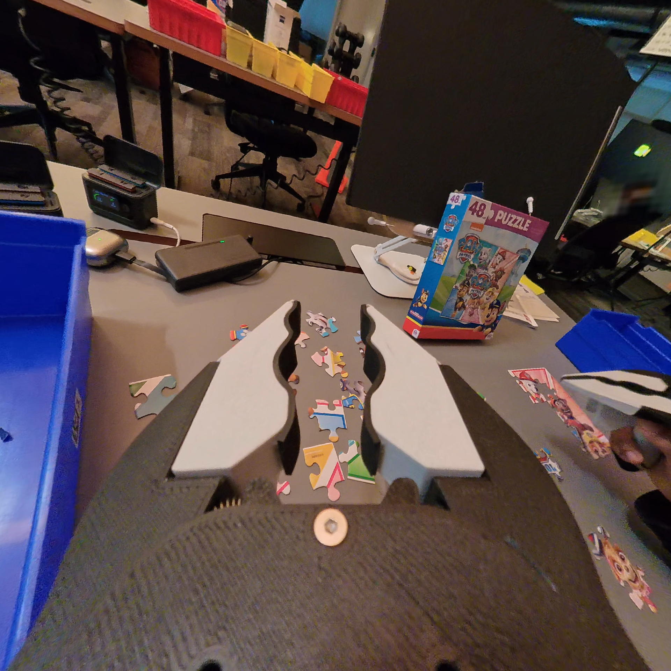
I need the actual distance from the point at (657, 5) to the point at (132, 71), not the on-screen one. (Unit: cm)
Around 649.2 centimeters.

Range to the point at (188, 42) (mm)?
Around 1131 millimeters.

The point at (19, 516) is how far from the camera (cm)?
Around 18.4 centimeters.

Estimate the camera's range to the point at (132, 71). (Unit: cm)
Around 280.6 centimeters.

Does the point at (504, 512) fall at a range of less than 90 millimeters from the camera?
Yes.

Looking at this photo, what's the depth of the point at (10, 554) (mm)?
Around 172 millimeters.

